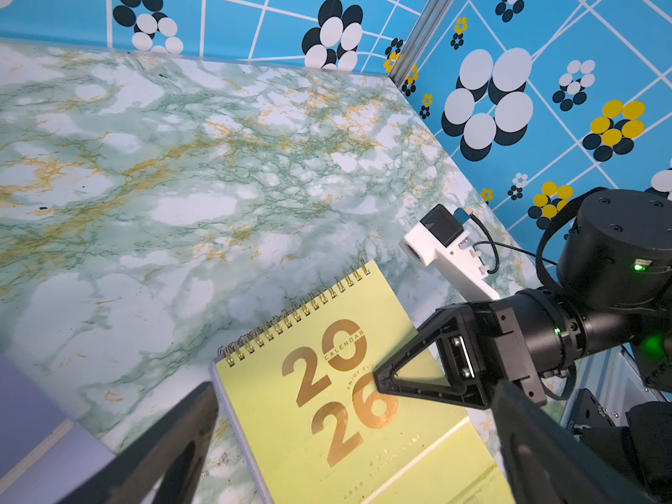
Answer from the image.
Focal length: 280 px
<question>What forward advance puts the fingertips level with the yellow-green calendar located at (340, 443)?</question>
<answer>About 59 millimeters.</answer>
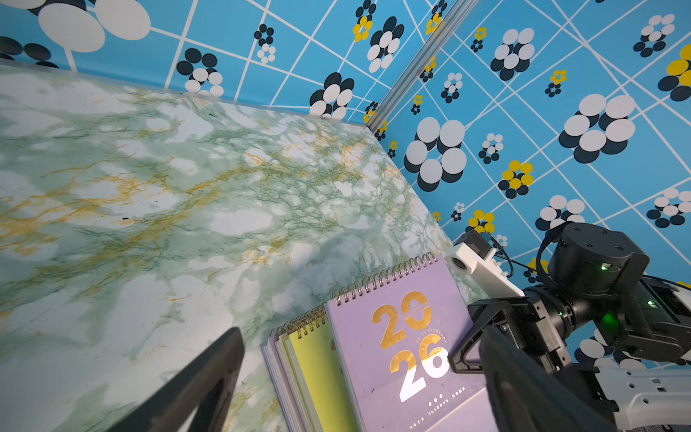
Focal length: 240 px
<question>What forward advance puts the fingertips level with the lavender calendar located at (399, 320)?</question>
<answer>About 114 millimeters.</answer>
